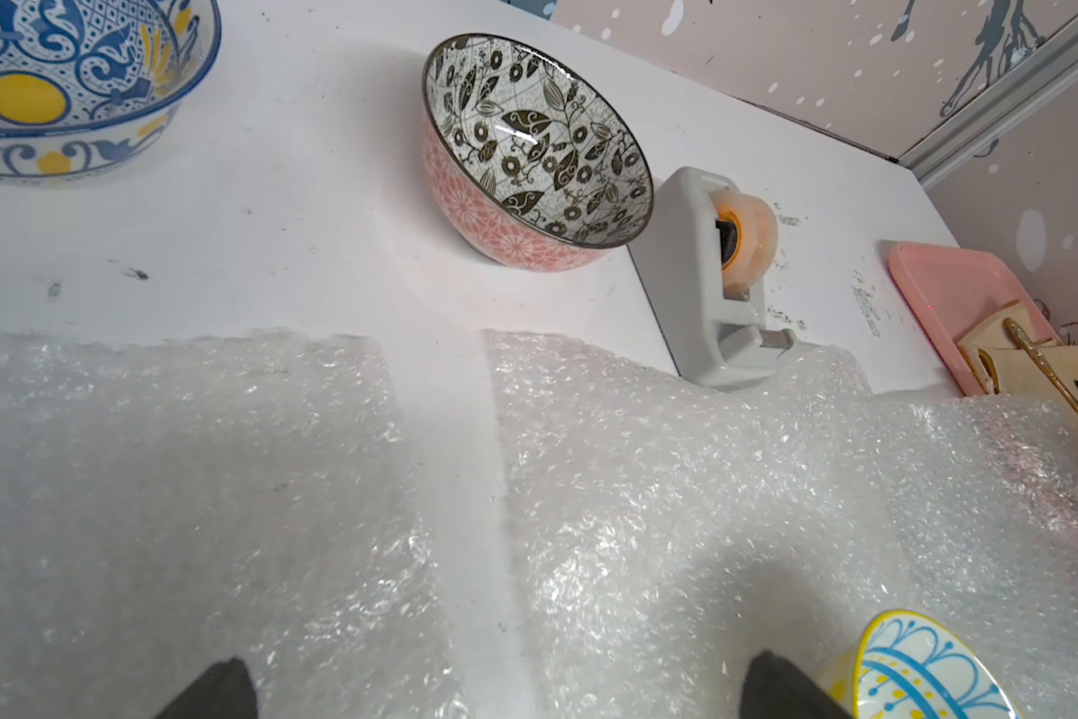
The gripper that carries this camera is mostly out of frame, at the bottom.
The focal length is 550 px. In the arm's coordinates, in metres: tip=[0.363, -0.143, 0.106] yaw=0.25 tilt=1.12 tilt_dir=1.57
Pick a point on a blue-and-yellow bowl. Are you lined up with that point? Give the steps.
Blue-and-yellow bowl: at (2, 28)
Spot straight below the gripper: (360, 716)
Gap right in the image ≈ -0.161 m
Gap up in the image ≈ 0.195 m
Image right, in the arm's axes = (cos(yaw), sin(yaw)) = (cos(0.25), sin(0.25)) = (0.969, 0.247)
Image up, in the arm's axes = (-sin(yaw), cos(yaw)) = (-0.247, 0.969)
Move = gap right · image right + gap up · image up = -0.161 · (0.969, 0.247) + 0.195 · (-0.247, 0.969) = (-0.204, 0.149) m
Goal = tip + move = (0.363, -0.143) + (-0.204, 0.149) = (0.159, 0.006) m
Length of the move = √((-0.204)² + 0.149²) = 0.253 m
Lined up (within 0.02 m)? 0.253 ≥ 0.02, so no
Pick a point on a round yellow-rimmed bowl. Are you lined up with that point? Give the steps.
Round yellow-rimmed bowl: at (916, 687)
Spot straight below the gripper: (360, 716)
Gap right in the image ≈ 0.223 m
Gap up in the image ≈ 0.013 m
Image right, in the arm's axes = (cos(yaw), sin(yaw)) = (cos(0.25), sin(0.25)) = (0.969, 0.247)
Image up, in the arm's axes = (-sin(yaw), cos(yaw)) = (-0.247, 0.969)
Move = gap right · image right + gap up · image up = 0.223 · (0.969, 0.247) + 0.013 · (-0.247, 0.969) = (0.213, 0.068) m
Goal = tip + move = (0.363, -0.143) + (0.213, 0.068) = (0.576, -0.075) m
Length of the move = √(0.213² + 0.068²) = 0.224 m
Lined up (within 0.02 m)? 0.224 ≥ 0.02, so no
